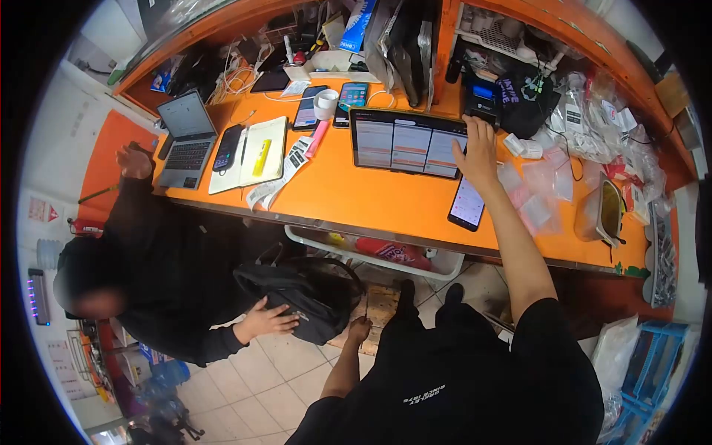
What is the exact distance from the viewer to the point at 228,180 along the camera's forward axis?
585 millimetres

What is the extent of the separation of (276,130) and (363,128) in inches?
12.24

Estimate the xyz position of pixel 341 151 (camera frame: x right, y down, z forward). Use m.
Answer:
(-0.066, -0.204, 0.553)

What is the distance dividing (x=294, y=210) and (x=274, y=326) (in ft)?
1.15

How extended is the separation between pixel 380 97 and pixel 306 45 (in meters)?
0.29

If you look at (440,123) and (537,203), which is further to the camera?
(537,203)

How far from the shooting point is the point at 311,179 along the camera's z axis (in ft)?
1.79

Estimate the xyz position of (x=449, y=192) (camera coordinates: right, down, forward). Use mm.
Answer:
(193, -91, 510)

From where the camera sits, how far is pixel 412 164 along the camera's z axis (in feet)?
1.66

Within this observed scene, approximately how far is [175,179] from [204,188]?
19.8 cm

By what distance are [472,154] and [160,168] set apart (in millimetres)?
1114

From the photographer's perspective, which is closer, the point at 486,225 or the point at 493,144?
the point at 493,144

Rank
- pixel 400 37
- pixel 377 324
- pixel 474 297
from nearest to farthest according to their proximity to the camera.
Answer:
pixel 400 37, pixel 377 324, pixel 474 297

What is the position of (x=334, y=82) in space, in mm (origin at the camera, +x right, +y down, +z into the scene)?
(-101, -456, 585)

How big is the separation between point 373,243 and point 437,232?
0.54 meters

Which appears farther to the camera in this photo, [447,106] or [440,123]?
[447,106]

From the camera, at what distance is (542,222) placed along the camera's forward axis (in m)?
0.47

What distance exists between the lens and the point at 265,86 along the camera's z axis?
2.117ft

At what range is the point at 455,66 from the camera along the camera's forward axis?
1.632 ft

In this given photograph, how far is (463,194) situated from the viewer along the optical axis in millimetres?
504

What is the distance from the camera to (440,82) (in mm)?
456

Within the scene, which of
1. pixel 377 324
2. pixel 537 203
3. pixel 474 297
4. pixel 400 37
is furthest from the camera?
pixel 474 297

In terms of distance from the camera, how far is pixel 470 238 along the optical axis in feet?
1.63
